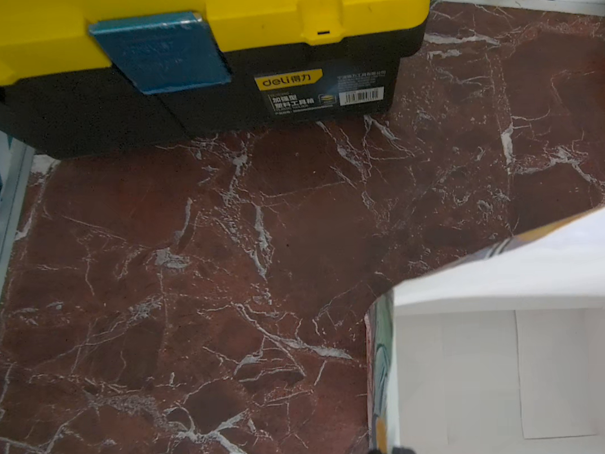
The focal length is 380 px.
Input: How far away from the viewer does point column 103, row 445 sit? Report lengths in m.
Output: 0.357
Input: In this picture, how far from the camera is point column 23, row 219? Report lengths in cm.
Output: 42.0
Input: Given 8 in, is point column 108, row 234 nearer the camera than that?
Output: Nope.
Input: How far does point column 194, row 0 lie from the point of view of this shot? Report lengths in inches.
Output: 10.0
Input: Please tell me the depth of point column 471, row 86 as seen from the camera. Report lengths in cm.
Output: 38.8
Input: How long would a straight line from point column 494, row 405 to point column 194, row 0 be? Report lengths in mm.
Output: 361
